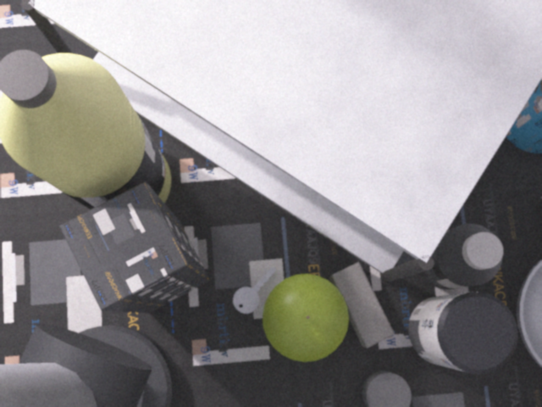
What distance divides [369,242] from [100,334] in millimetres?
272

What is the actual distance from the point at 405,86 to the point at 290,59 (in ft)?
0.30

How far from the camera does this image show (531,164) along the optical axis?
71.0cm

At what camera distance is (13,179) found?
70.2cm

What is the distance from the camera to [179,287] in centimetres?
60.0

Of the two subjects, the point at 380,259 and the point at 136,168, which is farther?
the point at 380,259

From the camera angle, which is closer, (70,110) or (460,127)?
(70,110)

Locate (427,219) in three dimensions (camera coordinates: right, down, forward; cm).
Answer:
(11.8, 1.2, 52.4)

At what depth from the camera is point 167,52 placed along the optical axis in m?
0.54

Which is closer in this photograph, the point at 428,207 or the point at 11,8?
the point at 428,207

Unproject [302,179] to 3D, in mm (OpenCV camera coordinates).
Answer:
(24, -18, 528)

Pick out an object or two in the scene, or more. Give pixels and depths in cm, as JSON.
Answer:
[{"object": "bottle", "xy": [465, 258], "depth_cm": 57.8}, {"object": "can", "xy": [464, 331], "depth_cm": 56.1}]

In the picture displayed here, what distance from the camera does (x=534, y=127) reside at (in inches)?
25.55

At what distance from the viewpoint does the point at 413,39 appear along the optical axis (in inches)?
21.57

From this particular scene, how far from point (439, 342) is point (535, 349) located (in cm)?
15.2

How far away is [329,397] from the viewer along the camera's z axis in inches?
26.39

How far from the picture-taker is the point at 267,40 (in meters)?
0.55

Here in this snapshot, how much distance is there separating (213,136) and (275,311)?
0.637ft
